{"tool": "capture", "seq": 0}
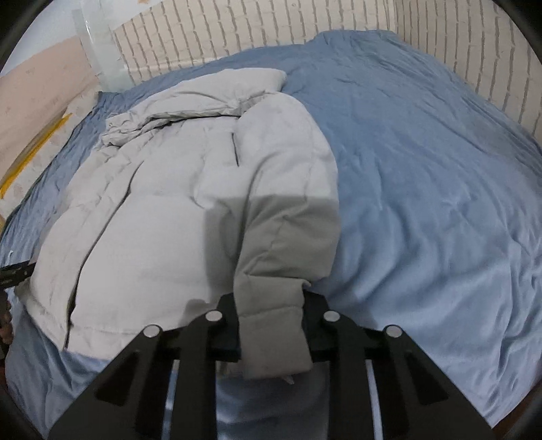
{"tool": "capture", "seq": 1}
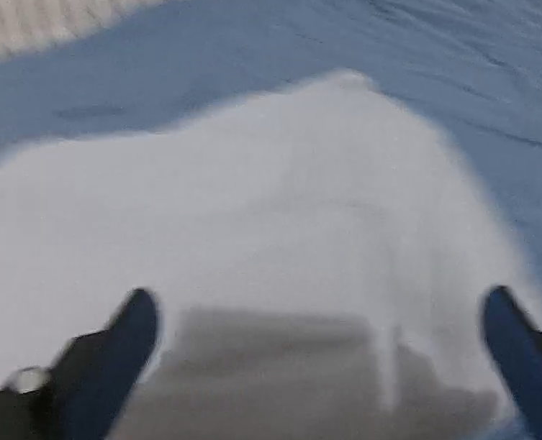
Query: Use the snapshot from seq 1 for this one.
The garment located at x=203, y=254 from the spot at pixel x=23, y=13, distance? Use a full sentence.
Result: A straight line from the garment located at x=203, y=254 to the spot at pixel x=23, y=13 would be 1337 mm long.
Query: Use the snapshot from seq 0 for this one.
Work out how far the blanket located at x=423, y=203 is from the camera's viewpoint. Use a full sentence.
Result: The z-distance from the camera to the blanket located at x=423, y=203 is 195 mm.
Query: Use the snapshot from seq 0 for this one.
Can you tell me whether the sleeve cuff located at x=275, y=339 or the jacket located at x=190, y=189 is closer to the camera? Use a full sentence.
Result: Of the two, the sleeve cuff located at x=275, y=339 and the jacket located at x=190, y=189, the one nearest the camera is the sleeve cuff.
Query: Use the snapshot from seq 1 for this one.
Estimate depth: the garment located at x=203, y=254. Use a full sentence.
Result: Relative to the camera, the garment located at x=203, y=254 sits at a depth of 242 mm.
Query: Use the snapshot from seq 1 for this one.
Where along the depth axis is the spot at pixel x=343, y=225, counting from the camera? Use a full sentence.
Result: The spot at pixel x=343, y=225 is at a depth of 244 mm.
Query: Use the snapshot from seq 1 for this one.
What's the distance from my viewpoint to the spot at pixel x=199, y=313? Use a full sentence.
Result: The distance from the camera to the spot at pixel x=199, y=313 is 219 mm.
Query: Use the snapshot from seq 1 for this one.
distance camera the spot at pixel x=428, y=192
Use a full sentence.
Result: The spot at pixel x=428, y=192 lies at roughly 247 mm from the camera.
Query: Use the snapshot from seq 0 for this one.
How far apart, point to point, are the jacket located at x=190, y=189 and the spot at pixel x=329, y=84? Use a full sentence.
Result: Measured point to point, the jacket located at x=190, y=189 and the spot at pixel x=329, y=84 are 435 mm apart.
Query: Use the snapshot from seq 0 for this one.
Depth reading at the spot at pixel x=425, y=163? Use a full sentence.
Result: Seen from the camera, the spot at pixel x=425, y=163 lies at a depth of 229 mm.
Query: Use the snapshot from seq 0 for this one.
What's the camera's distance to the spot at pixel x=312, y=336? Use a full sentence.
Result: The spot at pixel x=312, y=336 is at a depth of 70 mm.
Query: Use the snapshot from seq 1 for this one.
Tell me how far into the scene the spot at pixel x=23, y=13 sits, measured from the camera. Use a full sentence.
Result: Measured from the camera, the spot at pixel x=23, y=13 is 1130 mm away.
